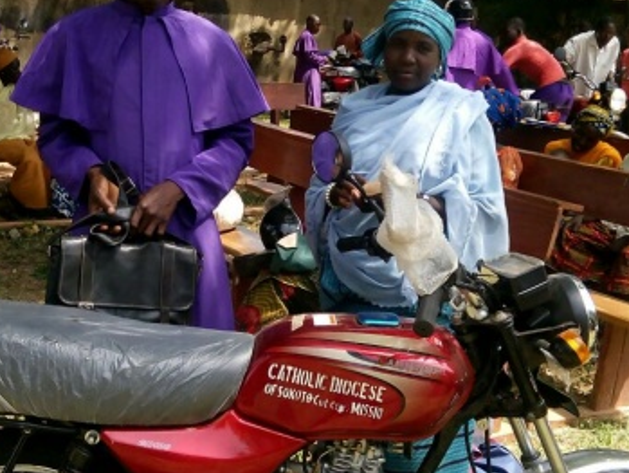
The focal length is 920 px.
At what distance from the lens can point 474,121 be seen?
238 centimetres

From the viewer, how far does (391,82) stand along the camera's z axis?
248cm

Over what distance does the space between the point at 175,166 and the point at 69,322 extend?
0.55 m

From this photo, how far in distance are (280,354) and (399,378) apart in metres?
0.25

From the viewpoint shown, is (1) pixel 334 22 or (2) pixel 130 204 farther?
(1) pixel 334 22

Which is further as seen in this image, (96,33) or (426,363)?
(96,33)

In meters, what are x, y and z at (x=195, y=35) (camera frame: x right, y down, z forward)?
(-0.31, -0.53, 2.41)

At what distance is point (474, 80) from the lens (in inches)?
269

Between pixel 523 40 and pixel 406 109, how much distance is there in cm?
624

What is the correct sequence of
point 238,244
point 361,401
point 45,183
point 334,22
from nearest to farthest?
point 361,401 < point 238,244 < point 45,183 < point 334,22

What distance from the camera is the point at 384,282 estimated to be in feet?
7.75

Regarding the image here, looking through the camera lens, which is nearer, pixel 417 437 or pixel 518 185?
pixel 417 437

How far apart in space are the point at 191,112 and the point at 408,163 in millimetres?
565

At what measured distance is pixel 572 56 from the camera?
36.7 ft

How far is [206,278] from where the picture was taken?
7.97 ft

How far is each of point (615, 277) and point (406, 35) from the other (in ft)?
8.35

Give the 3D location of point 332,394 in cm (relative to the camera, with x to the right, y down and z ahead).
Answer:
(4, 32, 190)

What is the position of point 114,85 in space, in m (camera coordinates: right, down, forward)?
(-0.51, -0.38, 2.32)

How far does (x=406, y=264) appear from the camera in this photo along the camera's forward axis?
1.81m

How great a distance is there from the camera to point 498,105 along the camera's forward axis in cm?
666

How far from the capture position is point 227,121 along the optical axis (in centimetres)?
242

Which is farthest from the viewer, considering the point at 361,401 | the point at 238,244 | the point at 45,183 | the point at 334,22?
the point at 334,22

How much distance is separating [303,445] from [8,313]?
703 millimetres
